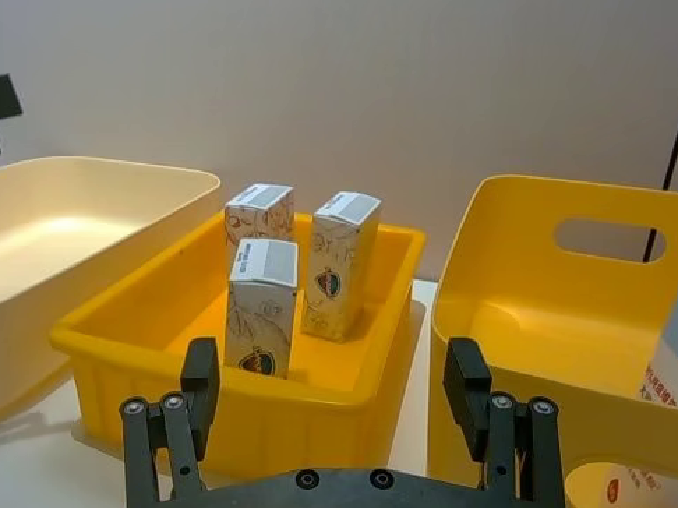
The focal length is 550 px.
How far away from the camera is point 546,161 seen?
0.473 meters

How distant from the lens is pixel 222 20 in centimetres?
50.8

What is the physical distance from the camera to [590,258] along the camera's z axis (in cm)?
45.5

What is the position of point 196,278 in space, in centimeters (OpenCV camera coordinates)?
(-11.4, 1.9, 43.1)

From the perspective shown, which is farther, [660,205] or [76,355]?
[660,205]

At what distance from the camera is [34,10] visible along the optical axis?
0.563 m

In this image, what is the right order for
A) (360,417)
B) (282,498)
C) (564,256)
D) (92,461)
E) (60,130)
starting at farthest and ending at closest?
(60,130), (564,256), (92,461), (360,417), (282,498)

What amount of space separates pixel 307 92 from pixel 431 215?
0.536ft

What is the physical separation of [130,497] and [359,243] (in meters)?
0.277

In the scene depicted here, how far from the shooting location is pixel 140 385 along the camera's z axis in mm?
273

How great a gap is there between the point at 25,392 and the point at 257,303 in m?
0.175

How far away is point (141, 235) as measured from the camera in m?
0.411

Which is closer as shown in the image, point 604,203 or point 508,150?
point 604,203

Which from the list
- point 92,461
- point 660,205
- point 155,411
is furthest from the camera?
point 660,205

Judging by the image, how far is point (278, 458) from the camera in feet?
0.897

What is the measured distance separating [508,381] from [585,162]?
0.338m

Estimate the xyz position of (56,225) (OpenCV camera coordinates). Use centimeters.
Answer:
(-32.6, -3.3, 60.8)

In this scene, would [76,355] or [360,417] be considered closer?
[360,417]

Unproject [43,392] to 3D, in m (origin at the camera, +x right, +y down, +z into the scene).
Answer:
(-0.193, 0.091, 0.344)

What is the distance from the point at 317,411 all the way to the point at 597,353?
27.9 centimetres

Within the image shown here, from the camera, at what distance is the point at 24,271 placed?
508mm

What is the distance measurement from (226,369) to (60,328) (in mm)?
101

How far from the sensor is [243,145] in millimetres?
550
